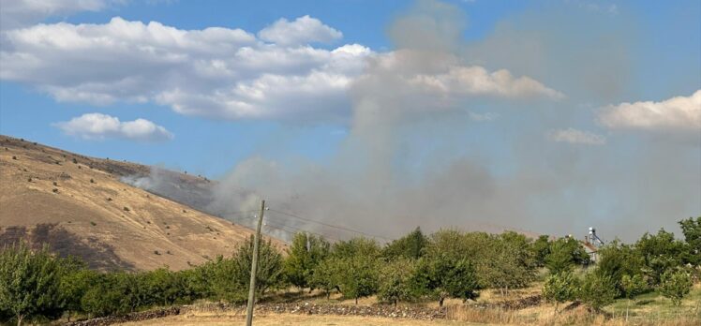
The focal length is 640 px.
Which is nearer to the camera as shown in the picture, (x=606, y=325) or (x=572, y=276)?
(x=606, y=325)

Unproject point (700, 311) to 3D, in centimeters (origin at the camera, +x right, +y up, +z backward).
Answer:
(2842, -1206, -5234)

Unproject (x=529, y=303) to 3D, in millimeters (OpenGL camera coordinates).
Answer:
(18397, -14438, -66438)

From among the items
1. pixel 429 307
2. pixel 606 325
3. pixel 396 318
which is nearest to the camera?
pixel 606 325

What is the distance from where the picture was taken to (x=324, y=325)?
51281mm

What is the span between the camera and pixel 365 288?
243 ft

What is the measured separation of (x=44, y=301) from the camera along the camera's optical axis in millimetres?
55094

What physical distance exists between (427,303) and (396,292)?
4.83 meters

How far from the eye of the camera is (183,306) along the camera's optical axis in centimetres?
6925

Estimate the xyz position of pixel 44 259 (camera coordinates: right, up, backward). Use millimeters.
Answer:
(-27111, -8511, -57125)

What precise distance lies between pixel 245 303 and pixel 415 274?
19469 mm

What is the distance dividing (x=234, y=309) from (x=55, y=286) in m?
17.7

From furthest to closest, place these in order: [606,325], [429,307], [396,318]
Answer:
[429,307] > [396,318] > [606,325]

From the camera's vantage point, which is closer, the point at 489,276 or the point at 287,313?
the point at 287,313

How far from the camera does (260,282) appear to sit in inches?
2872

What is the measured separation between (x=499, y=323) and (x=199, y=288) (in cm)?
3972

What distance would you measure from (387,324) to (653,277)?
4473 centimetres

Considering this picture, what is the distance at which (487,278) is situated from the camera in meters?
78.0

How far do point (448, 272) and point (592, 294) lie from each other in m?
16.6

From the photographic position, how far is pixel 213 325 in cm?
5359

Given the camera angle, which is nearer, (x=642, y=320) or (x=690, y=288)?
(x=642, y=320)

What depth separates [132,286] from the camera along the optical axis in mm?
68750

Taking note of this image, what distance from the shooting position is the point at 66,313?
219 feet
